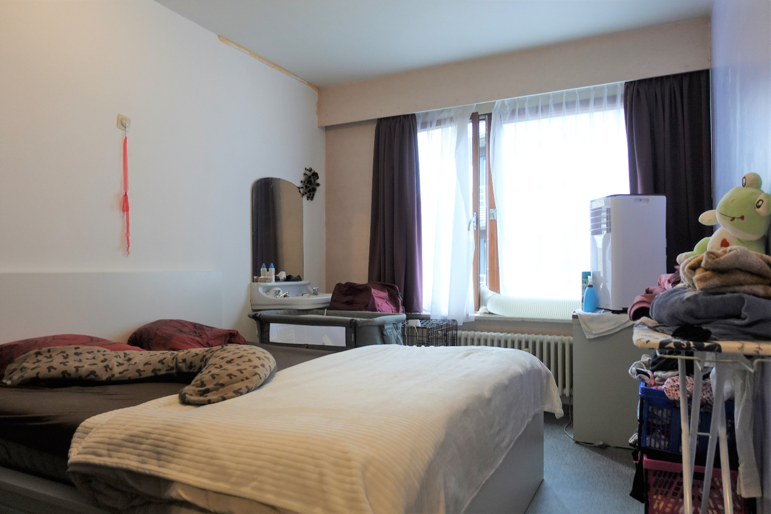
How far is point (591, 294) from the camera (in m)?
3.15
